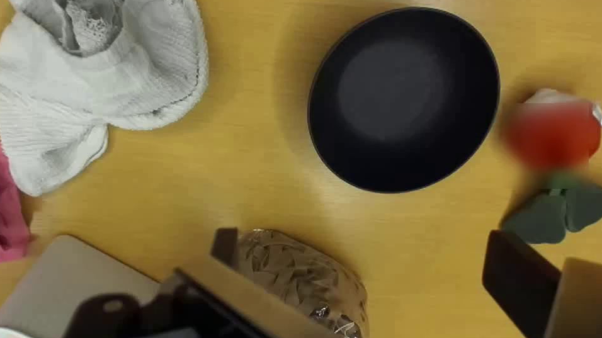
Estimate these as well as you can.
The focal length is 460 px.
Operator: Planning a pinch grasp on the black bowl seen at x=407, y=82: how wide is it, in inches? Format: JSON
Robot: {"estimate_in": 6.6}
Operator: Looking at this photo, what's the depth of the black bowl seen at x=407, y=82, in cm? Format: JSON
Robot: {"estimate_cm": 45.7}
